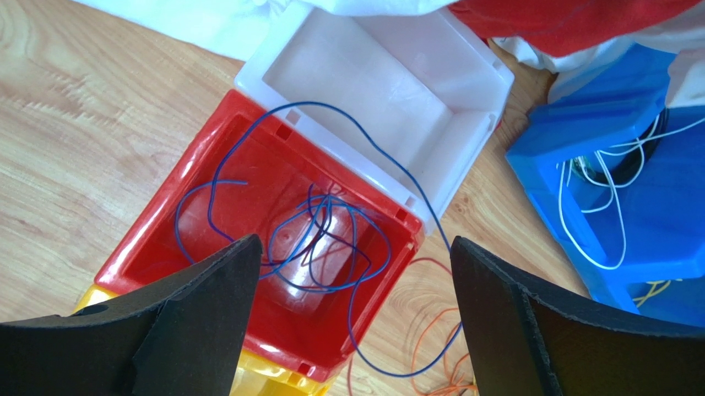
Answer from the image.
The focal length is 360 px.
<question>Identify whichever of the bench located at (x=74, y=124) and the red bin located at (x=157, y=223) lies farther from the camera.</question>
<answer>the bench</answer>
